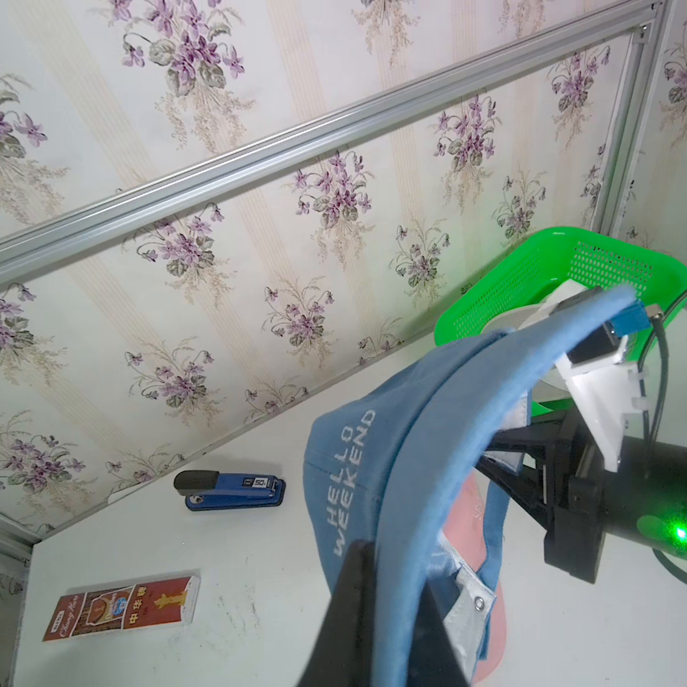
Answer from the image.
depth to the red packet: 49.8 cm
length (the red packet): 19.7 cm
